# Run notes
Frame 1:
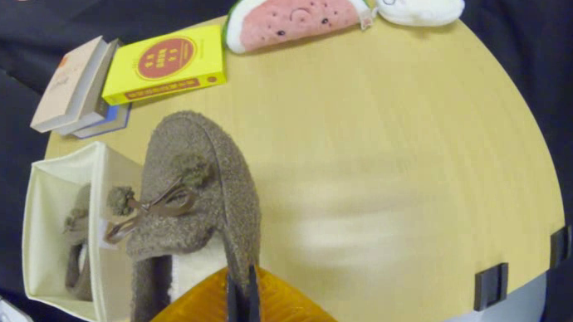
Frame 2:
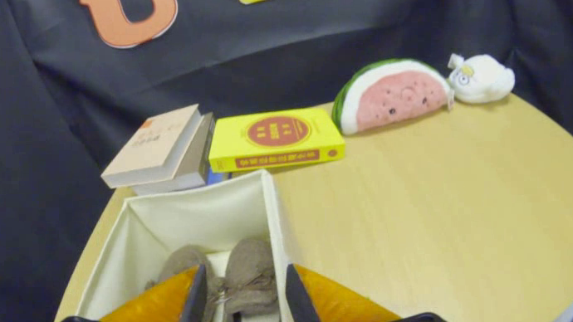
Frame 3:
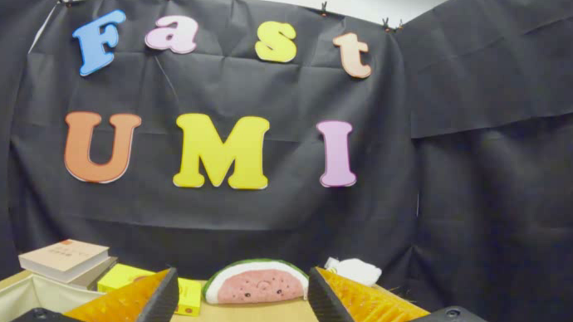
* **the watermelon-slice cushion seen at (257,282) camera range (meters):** 0.634
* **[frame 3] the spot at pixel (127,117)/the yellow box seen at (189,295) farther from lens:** spot at pixel (127,117)
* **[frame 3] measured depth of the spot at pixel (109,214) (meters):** 0.818
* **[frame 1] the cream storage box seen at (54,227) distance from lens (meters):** 0.320
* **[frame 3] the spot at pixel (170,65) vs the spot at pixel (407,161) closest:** spot at pixel (170,65)
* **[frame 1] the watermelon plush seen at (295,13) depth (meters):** 0.420
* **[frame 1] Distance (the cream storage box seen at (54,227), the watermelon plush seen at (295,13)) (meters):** 0.622
